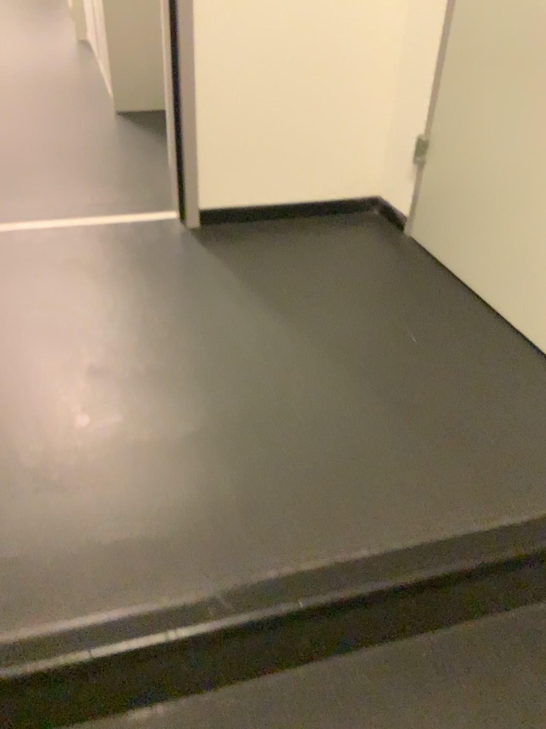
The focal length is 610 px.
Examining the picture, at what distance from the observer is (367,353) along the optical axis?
130cm

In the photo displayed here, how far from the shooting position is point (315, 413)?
113cm

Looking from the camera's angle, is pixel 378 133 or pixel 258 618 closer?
pixel 258 618

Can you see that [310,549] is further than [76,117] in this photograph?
No

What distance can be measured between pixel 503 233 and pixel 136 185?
1.24m

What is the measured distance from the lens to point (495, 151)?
1.35 m

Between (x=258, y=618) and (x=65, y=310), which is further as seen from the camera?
(x=65, y=310)

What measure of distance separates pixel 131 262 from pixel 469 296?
2.86 feet

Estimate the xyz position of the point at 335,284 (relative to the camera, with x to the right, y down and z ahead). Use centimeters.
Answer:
(16, -18, 155)

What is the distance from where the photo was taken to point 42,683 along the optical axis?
77 centimetres

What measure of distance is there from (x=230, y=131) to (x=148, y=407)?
901mm

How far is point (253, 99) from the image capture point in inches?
64.6

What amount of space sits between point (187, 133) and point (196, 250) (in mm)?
307

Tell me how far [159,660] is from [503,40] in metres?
1.33

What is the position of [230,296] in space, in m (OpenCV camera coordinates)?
(-0.10, -0.15, 1.48)

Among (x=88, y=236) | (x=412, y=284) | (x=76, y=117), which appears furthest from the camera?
(x=76, y=117)

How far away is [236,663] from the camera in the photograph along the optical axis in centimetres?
87

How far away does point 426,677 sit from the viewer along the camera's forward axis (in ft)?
3.00

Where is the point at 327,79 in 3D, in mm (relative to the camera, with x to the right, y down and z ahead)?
(151, -755, 1669)

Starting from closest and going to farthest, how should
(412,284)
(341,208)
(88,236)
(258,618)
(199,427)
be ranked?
(258,618), (199,427), (412,284), (88,236), (341,208)

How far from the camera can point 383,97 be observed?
5.72 ft

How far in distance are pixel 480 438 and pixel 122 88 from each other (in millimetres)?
2478

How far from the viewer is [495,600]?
0.99 metres
